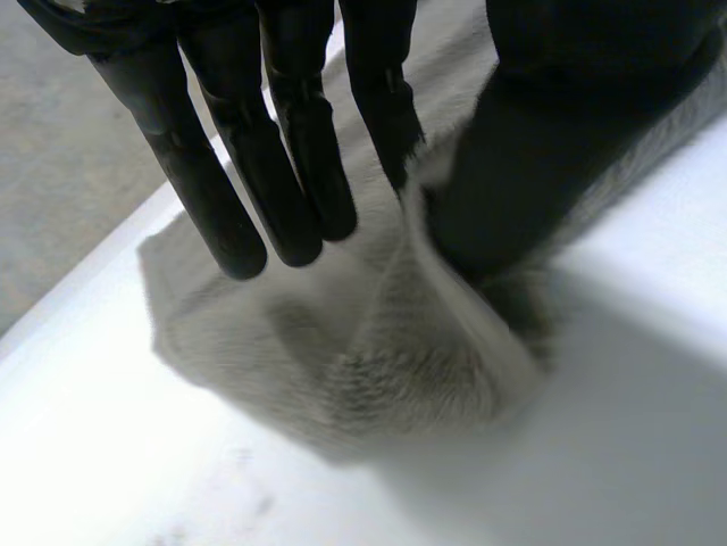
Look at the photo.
lens-to-surface at [109, 199] distance: 60.8 centimeters
camera-to-surface at [48, 87] distance: 53.8 centimeters
camera range to the surface at [39, 183]: 56.5 centimeters
